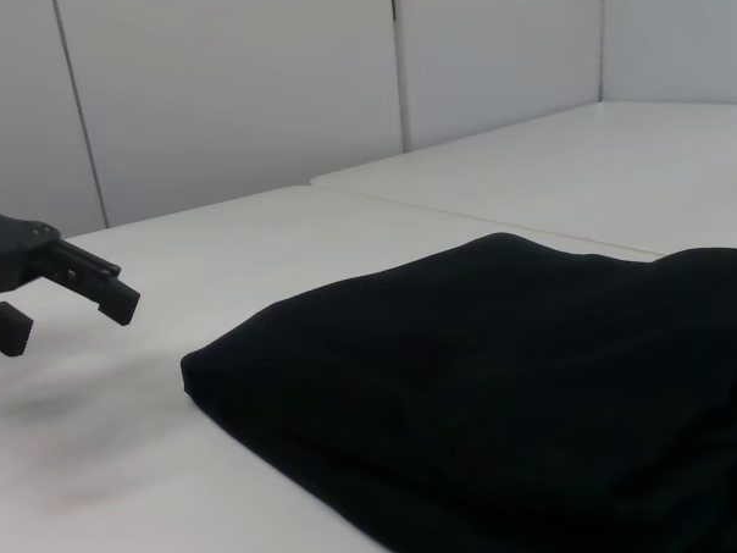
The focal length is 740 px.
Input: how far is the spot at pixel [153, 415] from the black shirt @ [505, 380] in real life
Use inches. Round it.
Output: It comes to 7 in.
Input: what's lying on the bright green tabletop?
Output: the tabletop is actually white, not green, and there's a dark cloth lying on it.
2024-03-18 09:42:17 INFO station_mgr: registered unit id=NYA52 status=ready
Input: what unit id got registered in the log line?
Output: the registered unit id is NYA52.
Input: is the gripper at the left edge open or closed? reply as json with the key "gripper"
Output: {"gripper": "open"}
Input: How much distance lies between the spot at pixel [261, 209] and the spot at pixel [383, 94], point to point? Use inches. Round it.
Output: Estimated: 12 in.
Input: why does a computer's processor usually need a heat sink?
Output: it draws heat away from the processor so it doesn't overheat.
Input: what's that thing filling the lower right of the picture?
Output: a piece of dark fabric
